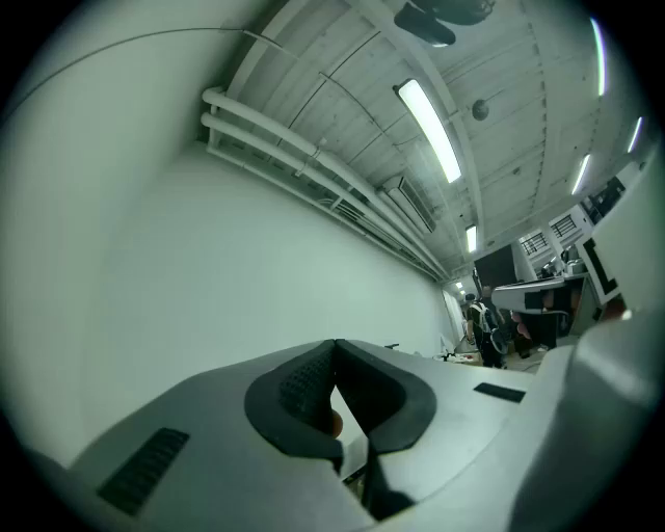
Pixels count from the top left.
Query: Of the two, the surface at 431,242 and the surface at 311,128, which one is farther back?
Result: the surface at 431,242
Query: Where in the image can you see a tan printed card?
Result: I don't see a tan printed card.
